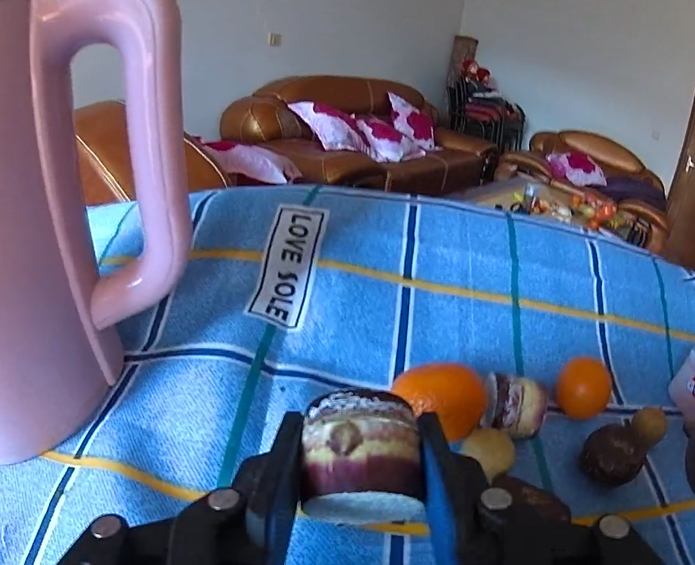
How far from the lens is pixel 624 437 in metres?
0.163

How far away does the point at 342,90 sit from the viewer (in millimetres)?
2577

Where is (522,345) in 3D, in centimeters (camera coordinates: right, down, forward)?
(11.7, 4.0, 24.5)

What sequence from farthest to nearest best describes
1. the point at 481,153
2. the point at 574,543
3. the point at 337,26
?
the point at 481,153, the point at 337,26, the point at 574,543

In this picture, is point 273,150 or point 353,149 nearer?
point 273,150

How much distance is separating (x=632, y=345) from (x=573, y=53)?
4.339 m

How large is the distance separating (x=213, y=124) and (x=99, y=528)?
98.75 inches

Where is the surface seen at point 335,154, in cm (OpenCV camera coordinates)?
(-6.5, -65.8, 197.1)

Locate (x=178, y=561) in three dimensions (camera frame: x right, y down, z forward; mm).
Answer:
(-33, 51, 56)

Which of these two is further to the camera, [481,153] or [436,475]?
[481,153]

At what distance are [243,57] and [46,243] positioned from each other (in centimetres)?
250.9

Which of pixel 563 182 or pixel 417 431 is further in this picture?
pixel 563 182

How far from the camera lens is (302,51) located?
97.12 inches

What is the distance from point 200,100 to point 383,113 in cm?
135.5

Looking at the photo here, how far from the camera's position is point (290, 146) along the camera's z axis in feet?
6.662

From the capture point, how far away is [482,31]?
3.629m

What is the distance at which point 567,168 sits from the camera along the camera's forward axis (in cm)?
291.8

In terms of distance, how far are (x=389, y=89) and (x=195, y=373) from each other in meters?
3.195

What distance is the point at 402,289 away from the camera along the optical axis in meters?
0.258

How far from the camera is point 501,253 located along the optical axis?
0.281m

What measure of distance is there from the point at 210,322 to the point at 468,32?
475.1cm

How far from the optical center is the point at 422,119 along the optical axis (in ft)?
9.728

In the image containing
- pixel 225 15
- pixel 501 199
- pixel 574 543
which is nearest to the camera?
pixel 574 543
